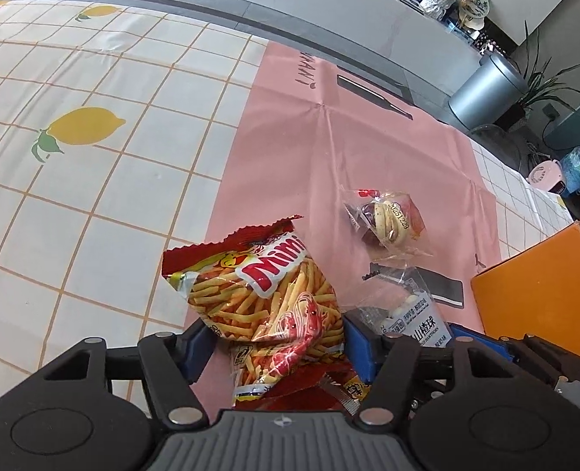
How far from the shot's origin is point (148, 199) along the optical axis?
17.8 cm

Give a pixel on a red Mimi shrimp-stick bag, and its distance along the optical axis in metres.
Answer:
[268, 289], 0.121 metres

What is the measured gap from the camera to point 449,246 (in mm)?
260

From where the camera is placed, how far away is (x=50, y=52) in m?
0.197

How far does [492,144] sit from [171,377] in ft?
6.043

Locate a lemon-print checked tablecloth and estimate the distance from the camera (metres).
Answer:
[63, 171], 0.163 metres

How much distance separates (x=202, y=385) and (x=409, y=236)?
16.3 centimetres

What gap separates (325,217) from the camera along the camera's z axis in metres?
0.220

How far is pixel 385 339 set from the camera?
3.97 inches

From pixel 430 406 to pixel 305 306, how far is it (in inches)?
2.63

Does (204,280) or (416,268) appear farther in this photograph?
(416,268)

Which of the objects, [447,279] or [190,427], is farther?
[447,279]

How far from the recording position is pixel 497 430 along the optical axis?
0.045 metres

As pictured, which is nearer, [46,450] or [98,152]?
[46,450]

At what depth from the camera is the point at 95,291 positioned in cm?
14.4

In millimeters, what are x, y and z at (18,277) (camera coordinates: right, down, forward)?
(-144, 21, 127)

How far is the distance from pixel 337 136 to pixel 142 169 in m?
0.159

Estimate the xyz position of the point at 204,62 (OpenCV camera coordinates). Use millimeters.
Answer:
(-75, -153, 250)

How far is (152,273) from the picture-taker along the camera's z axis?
0.160m
